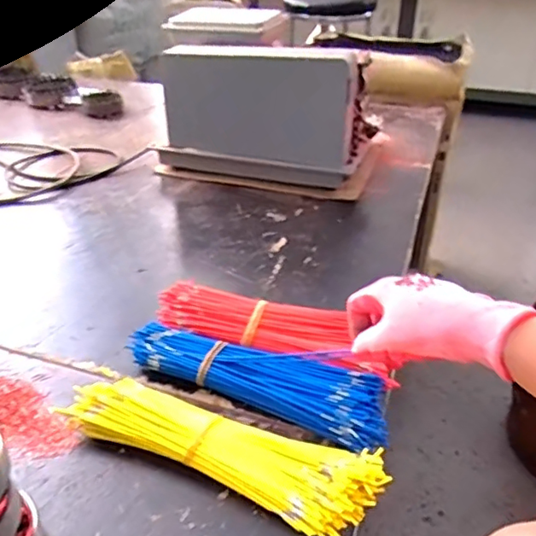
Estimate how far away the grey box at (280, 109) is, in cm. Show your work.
Edges: (166, 125), (376, 132)
Actual size ≈ 33.0 cm
Apparent size = √((376 − 166)² + (132 − 125)²) = 210 px
Focal length ≈ 560 px
Distance from the camera = focal length × actual size ÷ apparent size = 560 × 33.0 ÷ 210 = 88.0 cm
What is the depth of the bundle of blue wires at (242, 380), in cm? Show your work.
Edges: (127, 346), (384, 415)
Actual size ≈ 25.3 cm
Apparent size = √((384 − 127)² + (415 − 346)²) = 266 px
Distance from the camera = focal length × actual size ÷ apparent size = 560 × 25.3 ÷ 266 = 53.3 cm
